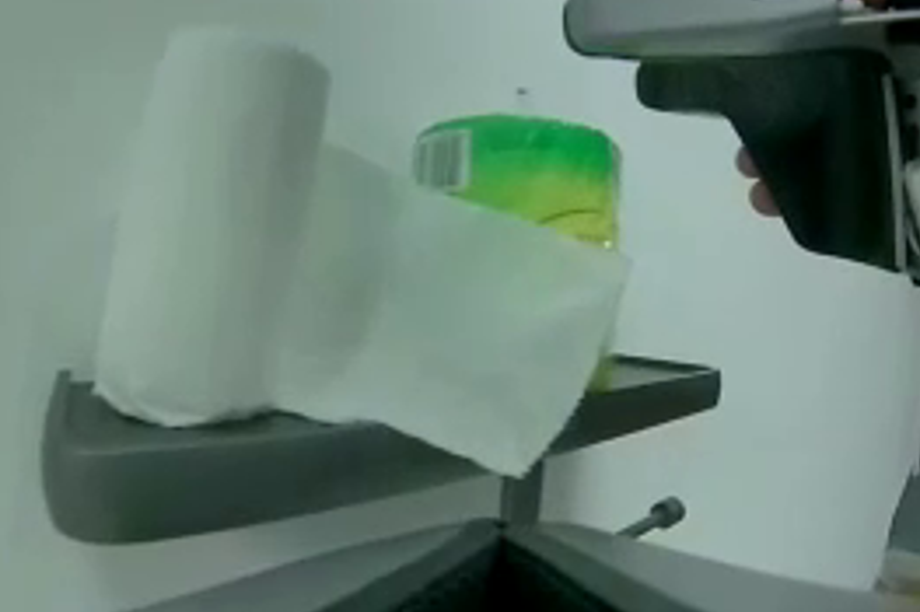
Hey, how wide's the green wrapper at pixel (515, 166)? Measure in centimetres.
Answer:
3.7 centimetres.
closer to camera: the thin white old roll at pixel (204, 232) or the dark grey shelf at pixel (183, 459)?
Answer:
The dark grey shelf.
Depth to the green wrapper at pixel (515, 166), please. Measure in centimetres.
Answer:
18.4 centimetres.
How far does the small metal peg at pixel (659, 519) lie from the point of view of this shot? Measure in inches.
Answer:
10.8 inches.
